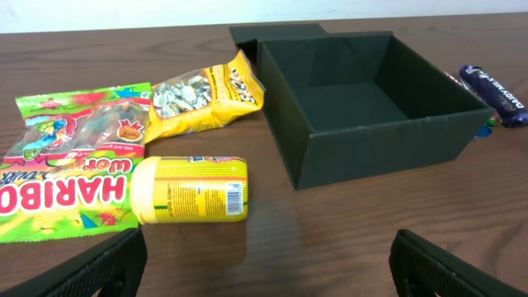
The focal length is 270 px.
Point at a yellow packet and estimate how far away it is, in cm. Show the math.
Location: (215, 94)
Edges: (150, 121), (256, 78)
Size in pixels = √((256 - 150)² + (121 - 78)²) = 114 px
Real size ≈ 13.7 cm
Depth = focal length · real size / size in pixels = 270 · 13.7 / 114 = 32.4 cm
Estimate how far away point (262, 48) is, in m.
0.328
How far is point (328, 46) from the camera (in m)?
0.368
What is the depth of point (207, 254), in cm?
22.7
